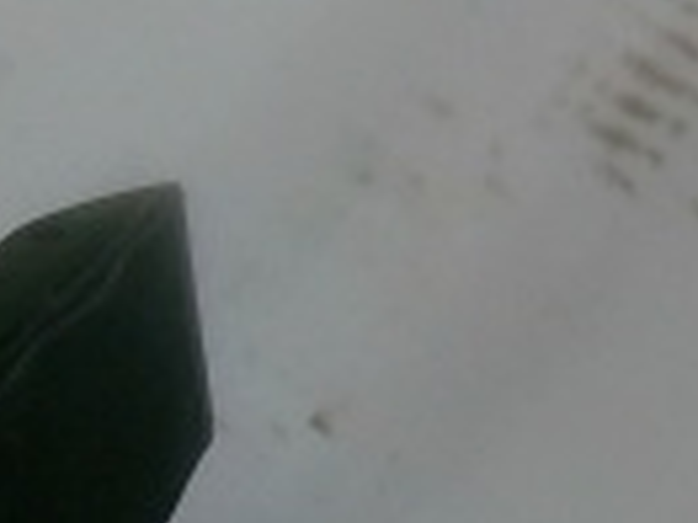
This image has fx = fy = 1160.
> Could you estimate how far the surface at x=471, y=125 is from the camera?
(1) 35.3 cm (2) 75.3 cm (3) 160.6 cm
(1) 35.3 cm
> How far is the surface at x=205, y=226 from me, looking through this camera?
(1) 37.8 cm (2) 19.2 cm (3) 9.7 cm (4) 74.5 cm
(1) 37.8 cm
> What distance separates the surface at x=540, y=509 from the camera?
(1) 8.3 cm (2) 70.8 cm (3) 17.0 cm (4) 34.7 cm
(4) 34.7 cm
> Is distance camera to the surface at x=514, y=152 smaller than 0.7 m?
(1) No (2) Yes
(2) Yes
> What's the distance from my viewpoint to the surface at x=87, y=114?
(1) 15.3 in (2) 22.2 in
(1) 15.3 in
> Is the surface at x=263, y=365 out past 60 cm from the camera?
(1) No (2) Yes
(1) No
